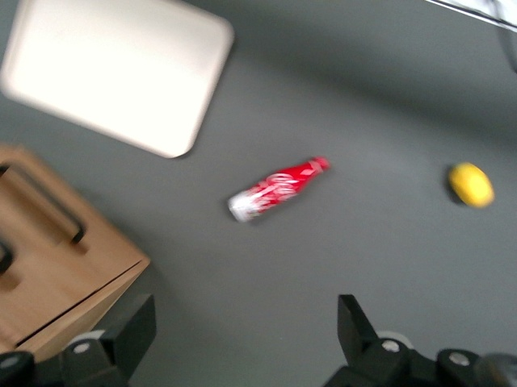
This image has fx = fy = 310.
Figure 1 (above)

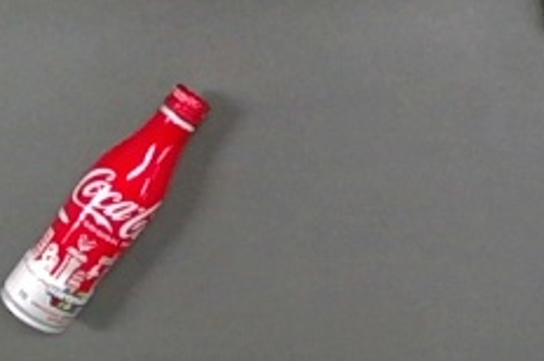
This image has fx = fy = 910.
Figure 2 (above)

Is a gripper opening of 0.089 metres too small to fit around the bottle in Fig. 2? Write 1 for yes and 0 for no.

0

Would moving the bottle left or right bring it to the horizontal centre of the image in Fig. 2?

right

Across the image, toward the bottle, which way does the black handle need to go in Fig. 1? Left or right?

right

